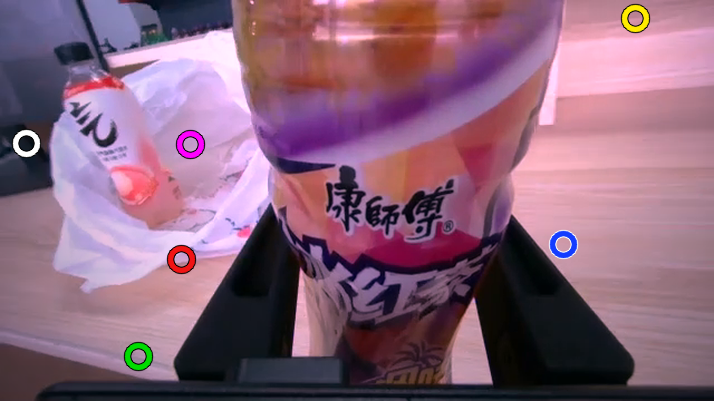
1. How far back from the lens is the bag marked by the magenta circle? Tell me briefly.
533 mm, roughly.
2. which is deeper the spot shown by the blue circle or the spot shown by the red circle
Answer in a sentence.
The spot shown by the red circle is more distant.
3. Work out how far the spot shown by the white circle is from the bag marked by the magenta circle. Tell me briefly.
Close to 435 mm.
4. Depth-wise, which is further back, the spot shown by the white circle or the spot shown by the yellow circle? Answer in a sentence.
That's the spot shown by the white circle.
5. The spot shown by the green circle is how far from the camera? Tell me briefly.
Looks like 283 mm.
